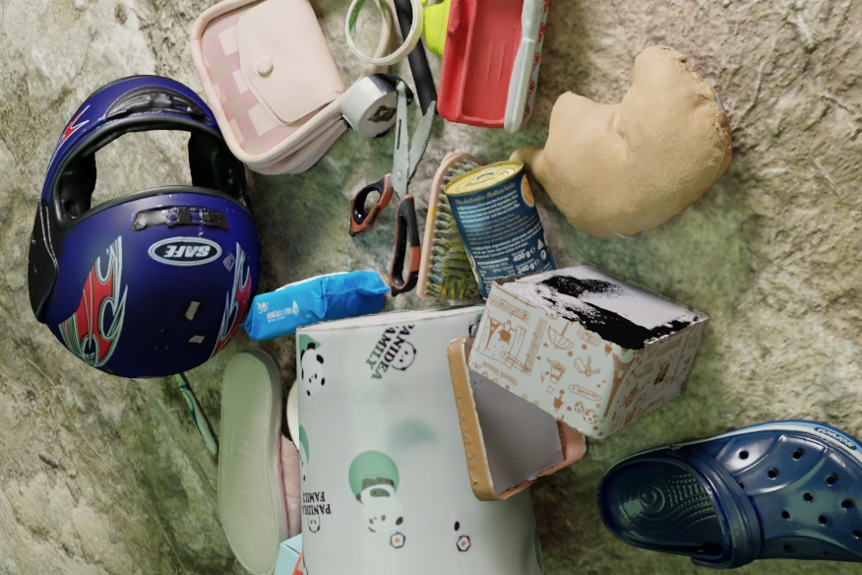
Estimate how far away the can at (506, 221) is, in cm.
82.3
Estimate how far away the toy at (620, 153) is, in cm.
78.0
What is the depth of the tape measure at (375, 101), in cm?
92.6
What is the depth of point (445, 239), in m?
0.85
